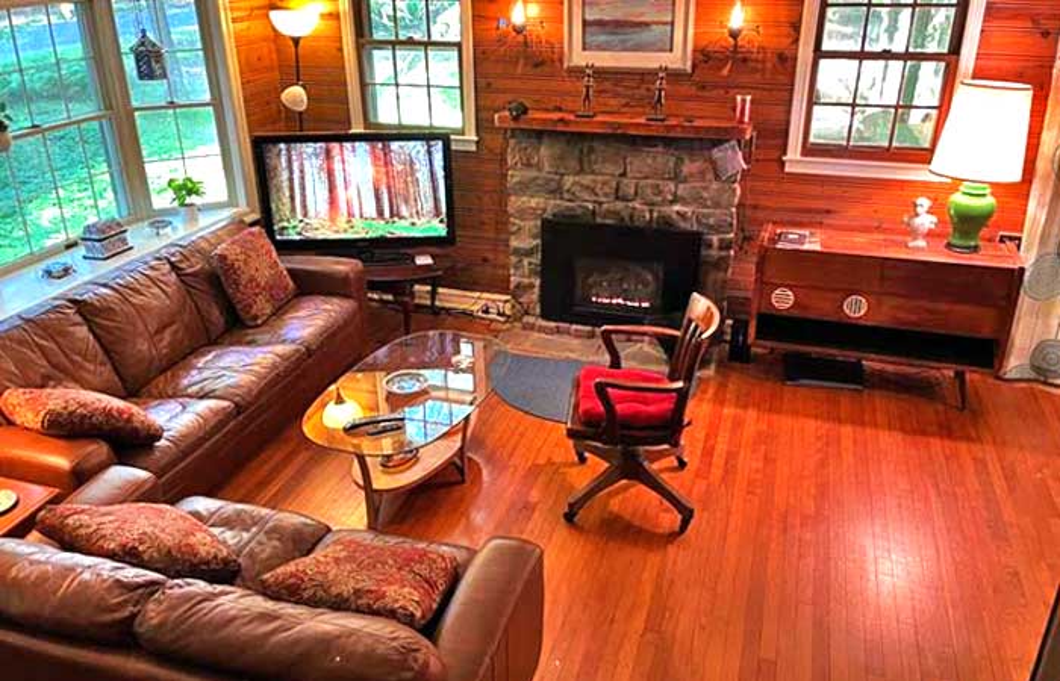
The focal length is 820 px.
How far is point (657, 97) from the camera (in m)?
4.504
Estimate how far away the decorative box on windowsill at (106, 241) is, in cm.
403.1
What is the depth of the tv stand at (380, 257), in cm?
491.4
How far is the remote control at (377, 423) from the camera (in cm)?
317.2
